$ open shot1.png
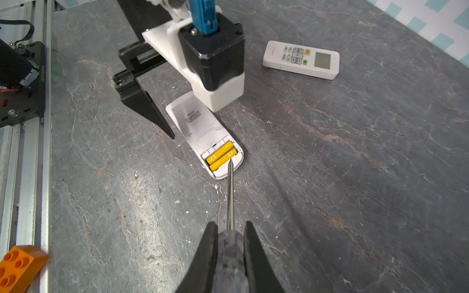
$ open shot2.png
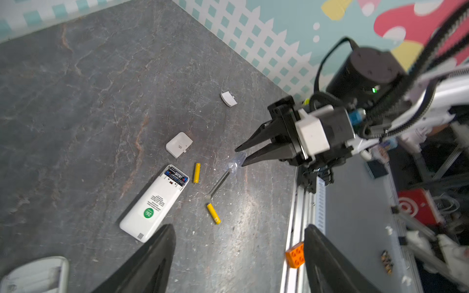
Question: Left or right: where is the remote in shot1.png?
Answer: Right.

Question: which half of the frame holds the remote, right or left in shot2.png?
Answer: Left.

